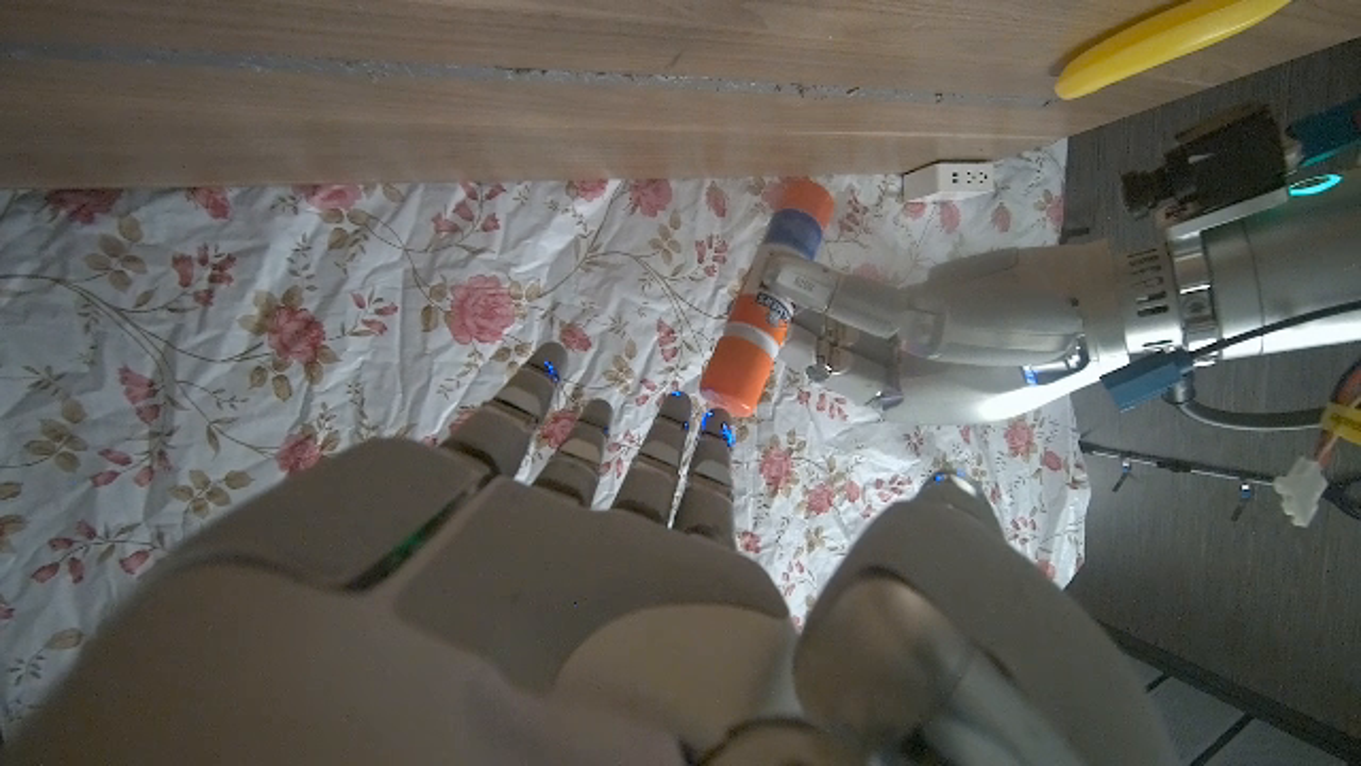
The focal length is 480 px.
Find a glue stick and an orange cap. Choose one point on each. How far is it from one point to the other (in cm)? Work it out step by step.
Glue stick: at (738, 369), depth ≈ 20.4 cm
Orange cap: at (804, 198), depth ≈ 22.2 cm
Offset across the image ≈ 8.1 cm
Depth offset = 22.2 - 20.4 = 1.8 cm
Total distance = sqrt(offset across the image^2 + depth offset^2) = sqrt(8.1^2 + 1.8^2) = 8.3 cm
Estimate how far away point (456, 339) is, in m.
0.583
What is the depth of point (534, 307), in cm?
61.9
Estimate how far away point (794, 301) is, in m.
0.205
